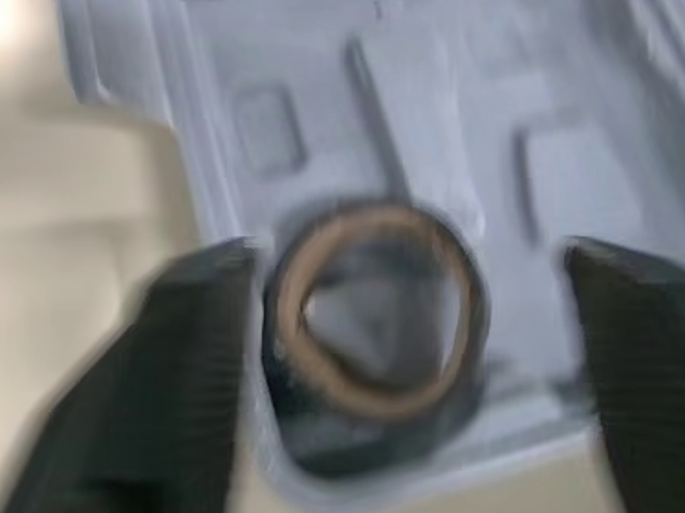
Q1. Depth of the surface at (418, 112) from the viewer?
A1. 163 mm

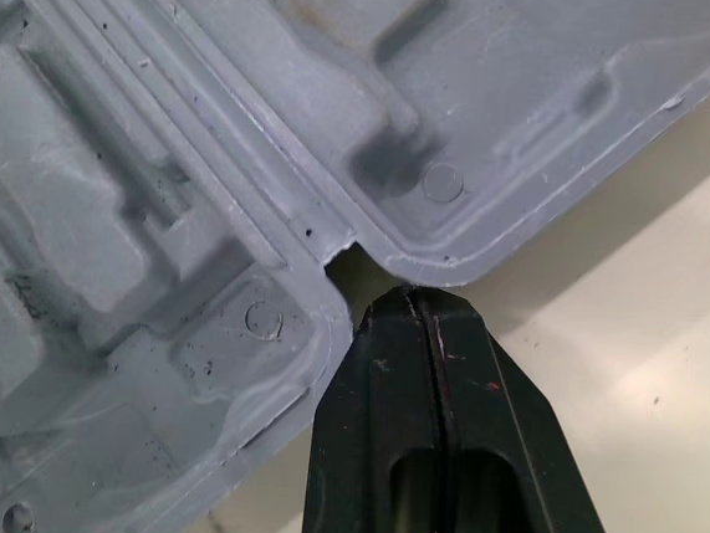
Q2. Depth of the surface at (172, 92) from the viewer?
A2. 100 mm

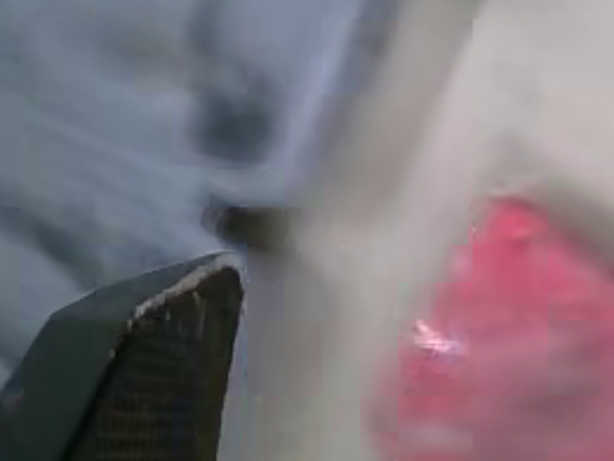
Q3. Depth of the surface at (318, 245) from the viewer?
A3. 209 mm

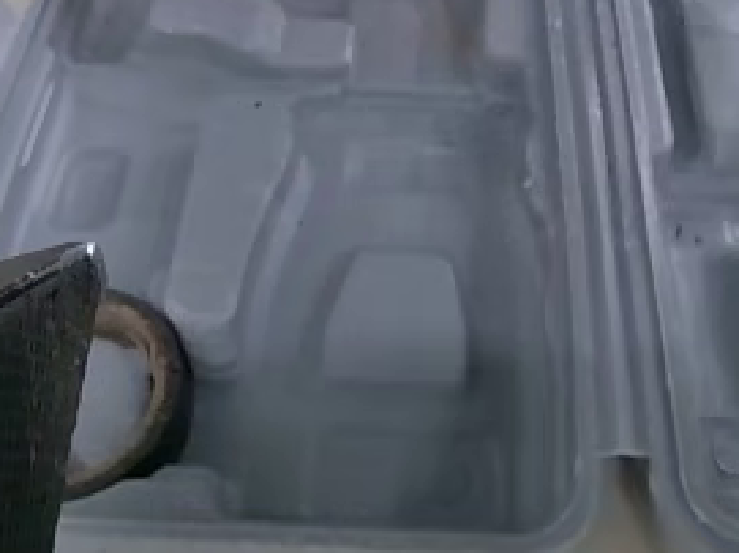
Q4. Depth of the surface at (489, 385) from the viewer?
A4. 198 mm

